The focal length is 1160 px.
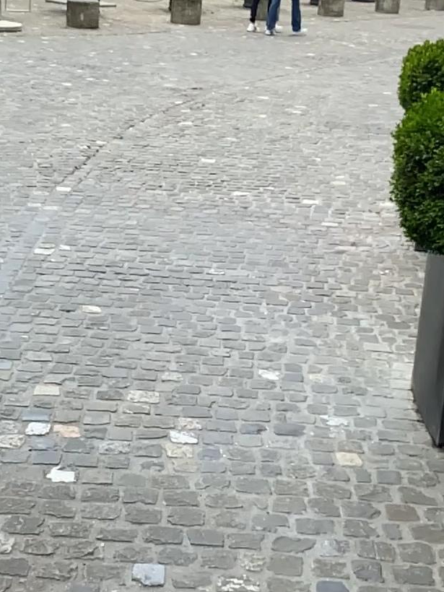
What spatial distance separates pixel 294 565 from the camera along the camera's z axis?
9.55ft

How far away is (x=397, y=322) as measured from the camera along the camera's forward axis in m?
4.85

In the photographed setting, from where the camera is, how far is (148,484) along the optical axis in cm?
332

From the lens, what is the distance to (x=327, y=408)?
3943mm

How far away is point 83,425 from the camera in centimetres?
370
